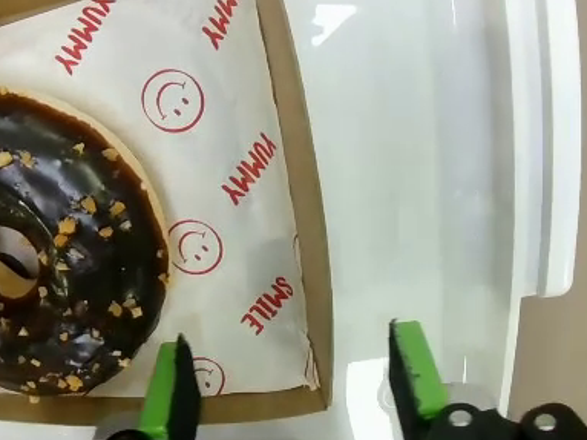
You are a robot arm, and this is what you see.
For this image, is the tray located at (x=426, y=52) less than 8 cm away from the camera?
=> Nope
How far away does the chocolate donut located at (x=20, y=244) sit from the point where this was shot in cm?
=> Approx. 14.6 cm
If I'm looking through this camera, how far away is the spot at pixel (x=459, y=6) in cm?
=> Approx. 13.5 cm
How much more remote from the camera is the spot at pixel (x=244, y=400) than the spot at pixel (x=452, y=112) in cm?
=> Approx. 2.7 cm
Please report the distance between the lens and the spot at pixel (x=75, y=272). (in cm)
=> Approx. 13.3 cm
